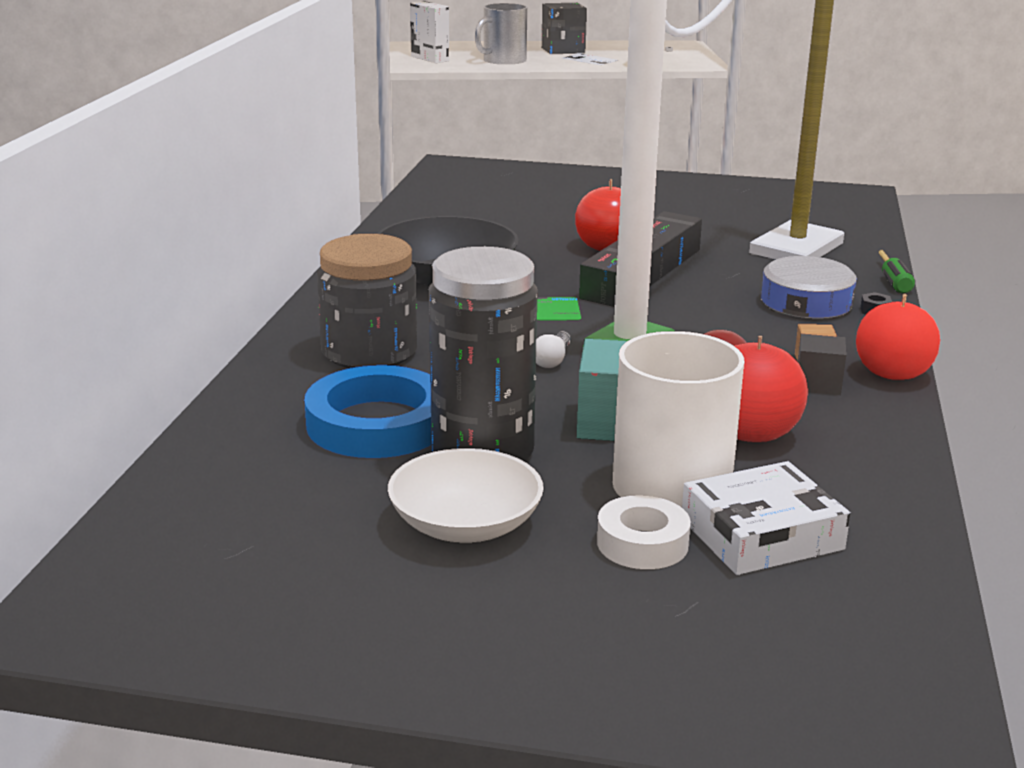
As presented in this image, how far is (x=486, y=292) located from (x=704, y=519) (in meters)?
0.209

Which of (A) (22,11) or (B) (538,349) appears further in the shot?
(A) (22,11)

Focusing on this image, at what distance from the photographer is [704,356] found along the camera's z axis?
3.034ft

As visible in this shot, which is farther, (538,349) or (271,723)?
(538,349)

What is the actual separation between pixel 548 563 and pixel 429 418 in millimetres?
179

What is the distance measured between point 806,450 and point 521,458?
217mm

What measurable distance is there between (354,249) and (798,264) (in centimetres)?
43.0

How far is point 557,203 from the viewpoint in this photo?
4.955 ft

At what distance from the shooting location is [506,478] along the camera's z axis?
2.976 feet

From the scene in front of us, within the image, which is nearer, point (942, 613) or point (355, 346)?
point (942, 613)

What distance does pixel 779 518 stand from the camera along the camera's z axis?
83.7 centimetres

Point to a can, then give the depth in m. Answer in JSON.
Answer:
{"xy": [808, 288], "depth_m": 1.191}

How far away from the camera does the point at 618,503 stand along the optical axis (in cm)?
87.1

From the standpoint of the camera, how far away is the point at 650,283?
127.6 cm

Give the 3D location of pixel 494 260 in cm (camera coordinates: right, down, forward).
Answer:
(-1.2, -8.6, 91.1)

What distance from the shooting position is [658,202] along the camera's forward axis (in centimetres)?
151.8

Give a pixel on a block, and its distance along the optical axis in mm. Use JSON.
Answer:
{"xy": [822, 362], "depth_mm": 1057}

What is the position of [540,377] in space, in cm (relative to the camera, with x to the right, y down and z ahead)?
(2.4, -0.5, 109.0)

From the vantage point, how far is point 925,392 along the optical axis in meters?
1.073
